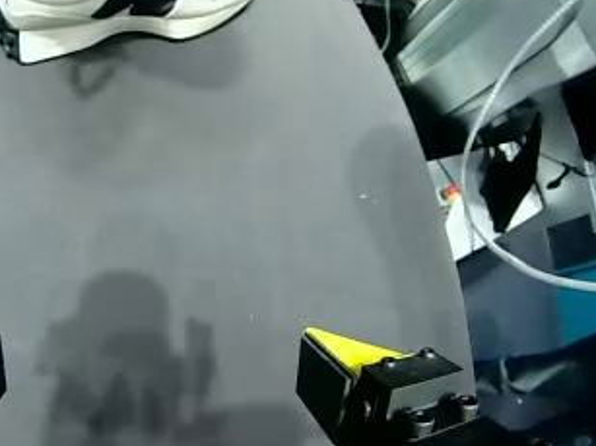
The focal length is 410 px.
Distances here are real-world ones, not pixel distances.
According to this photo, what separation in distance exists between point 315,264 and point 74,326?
8.66 inches

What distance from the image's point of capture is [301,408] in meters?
0.353

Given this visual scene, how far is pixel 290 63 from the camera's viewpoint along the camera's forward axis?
0.432m

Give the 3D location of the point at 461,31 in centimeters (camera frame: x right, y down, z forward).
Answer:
(34.8, -35.3, 70.8)

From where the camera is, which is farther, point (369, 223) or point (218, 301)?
point (369, 223)

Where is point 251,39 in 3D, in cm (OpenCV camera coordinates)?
(-4.3, -19.8, 41.5)

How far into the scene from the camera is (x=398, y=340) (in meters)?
0.421

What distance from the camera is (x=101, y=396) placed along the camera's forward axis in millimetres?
272

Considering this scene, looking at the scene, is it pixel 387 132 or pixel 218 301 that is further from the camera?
pixel 387 132

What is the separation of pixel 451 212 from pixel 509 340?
1313 mm

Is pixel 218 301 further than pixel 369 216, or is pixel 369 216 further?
pixel 369 216

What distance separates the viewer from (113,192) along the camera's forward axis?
1.017 ft

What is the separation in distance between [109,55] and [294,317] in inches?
11.75

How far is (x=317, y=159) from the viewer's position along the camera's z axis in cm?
41.7

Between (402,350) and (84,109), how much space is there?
1.303ft

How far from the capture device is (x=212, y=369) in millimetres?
321

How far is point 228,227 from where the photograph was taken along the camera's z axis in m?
0.353

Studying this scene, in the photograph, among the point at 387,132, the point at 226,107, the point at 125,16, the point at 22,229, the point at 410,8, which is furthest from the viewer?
the point at 410,8

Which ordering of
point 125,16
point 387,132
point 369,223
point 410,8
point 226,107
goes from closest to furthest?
point 125,16 < point 226,107 < point 369,223 < point 387,132 < point 410,8

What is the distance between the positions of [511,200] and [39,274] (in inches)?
37.65

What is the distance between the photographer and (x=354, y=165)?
43.9cm

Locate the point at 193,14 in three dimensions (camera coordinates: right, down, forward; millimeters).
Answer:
(-92, -202, 352)

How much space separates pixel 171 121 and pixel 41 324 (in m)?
0.210
